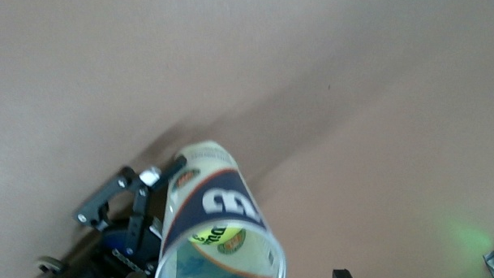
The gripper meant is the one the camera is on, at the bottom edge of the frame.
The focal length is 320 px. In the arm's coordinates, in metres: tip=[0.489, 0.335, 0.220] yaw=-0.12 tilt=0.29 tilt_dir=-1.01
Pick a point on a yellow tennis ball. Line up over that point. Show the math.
Yellow tennis ball: at (217, 239)
Spot straight below the gripper: (214, 150)
Offset right in the picture: about -0.009 m
Offset up in the picture: about -0.019 m
Picture right, in the arm's axes = (cos(yaw), sin(yaw)) = (cos(-0.12), sin(-0.12)) = (0.993, -0.120)
Picture up, in the arm's axes = (-sin(yaw), cos(yaw)) = (0.120, 0.993)
Move = offset right * picture right + offset up * picture up = -0.009 * (0.993, -0.120) + (-0.019) * (0.120, 0.993) = (-0.011, -0.018) m
New position = tip + move = (0.489, 0.335) + (-0.011, -0.018) = (0.478, 0.317) m
Distance to move = sqrt((-0.011)^2 + (-0.018)^2) = 0.021 m
Lined up already (within 0.02 m)? 0.021 >= 0.02, so no
